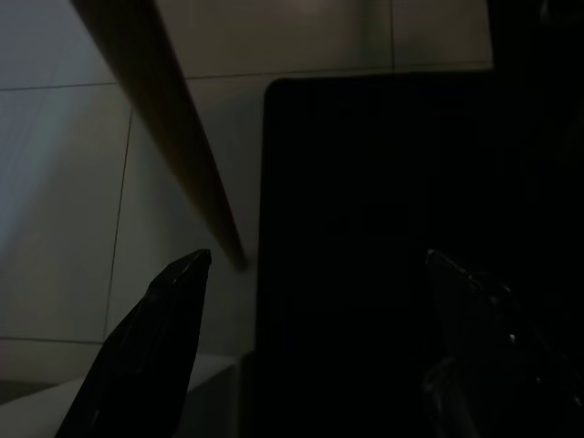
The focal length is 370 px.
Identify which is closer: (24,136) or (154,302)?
(154,302)

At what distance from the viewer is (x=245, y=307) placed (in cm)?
68.7

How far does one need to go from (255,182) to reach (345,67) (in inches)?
13.14

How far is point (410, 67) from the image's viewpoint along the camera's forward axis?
0.797 meters

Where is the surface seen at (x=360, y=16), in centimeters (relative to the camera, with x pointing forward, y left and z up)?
(83.5, -15.8, 47.4)

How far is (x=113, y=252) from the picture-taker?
30.09 inches

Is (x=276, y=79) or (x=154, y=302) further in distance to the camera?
(x=276, y=79)

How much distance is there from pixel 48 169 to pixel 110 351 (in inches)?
37.21

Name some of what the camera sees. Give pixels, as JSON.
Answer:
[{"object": "table leg", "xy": [164, 137]}]

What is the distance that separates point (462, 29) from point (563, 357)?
926mm

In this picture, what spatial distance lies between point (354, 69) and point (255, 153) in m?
0.292

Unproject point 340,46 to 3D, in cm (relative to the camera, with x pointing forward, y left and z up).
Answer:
(82.4, -11.0, 39.7)

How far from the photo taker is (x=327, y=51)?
2.705 feet

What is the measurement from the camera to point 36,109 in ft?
2.871

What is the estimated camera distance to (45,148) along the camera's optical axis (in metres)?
0.849

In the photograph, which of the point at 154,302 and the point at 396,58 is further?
the point at 396,58

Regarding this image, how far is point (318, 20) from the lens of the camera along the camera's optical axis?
2.767 feet

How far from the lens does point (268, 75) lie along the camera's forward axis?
823 mm
